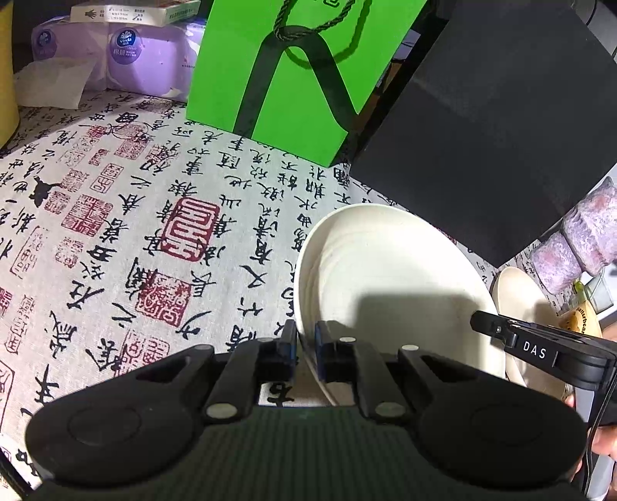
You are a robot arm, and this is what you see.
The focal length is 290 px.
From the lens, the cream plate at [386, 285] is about 23.0 cm away.
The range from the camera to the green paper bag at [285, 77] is 24.2 cm.
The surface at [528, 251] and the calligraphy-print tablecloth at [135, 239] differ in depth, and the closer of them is the calligraphy-print tablecloth at [135, 239].
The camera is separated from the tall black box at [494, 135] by 23.9 cm.
